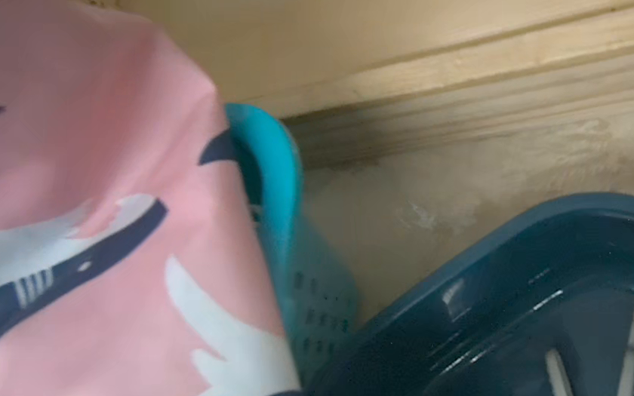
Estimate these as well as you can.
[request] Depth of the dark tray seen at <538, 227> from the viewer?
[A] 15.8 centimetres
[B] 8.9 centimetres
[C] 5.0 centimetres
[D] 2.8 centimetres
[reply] A
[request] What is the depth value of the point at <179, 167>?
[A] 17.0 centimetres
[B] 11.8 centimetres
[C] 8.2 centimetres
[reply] A
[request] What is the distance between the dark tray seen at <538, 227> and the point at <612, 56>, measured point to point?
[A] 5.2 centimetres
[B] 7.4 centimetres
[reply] B
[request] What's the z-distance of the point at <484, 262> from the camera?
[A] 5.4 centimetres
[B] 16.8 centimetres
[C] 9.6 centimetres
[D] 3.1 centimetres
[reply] B
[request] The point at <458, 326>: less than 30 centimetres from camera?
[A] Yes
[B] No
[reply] A
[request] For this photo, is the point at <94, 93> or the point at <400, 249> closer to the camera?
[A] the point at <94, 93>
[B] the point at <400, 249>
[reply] A
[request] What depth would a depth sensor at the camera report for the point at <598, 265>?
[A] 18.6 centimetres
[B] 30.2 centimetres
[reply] A
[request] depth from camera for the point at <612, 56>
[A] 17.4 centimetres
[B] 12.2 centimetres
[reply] A
